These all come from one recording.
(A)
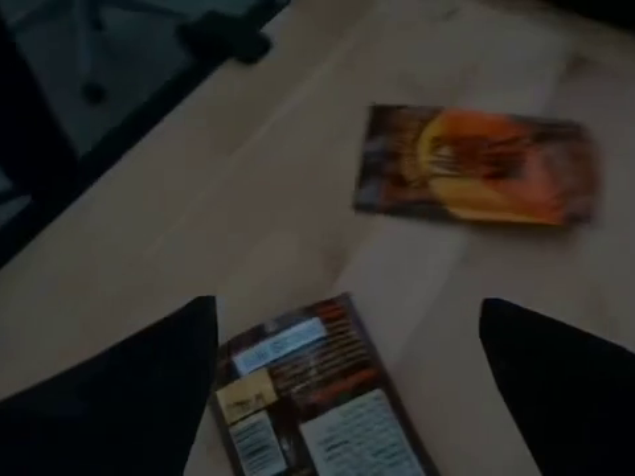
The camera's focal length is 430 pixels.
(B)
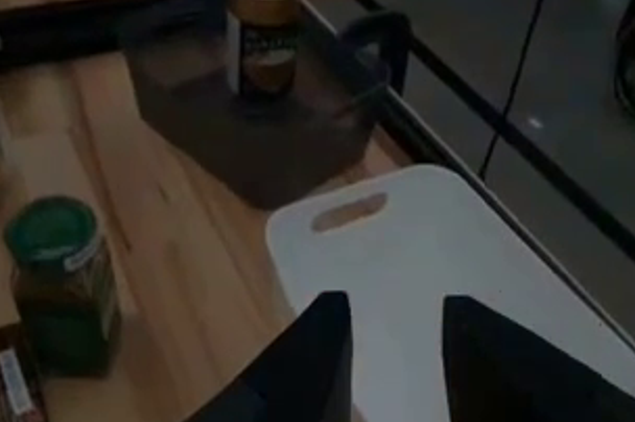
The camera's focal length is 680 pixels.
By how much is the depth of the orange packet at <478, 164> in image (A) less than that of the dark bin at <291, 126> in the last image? 226 millimetres
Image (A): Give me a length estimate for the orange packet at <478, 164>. ~128 millimetres
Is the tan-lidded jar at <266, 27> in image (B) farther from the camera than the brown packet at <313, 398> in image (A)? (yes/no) Yes
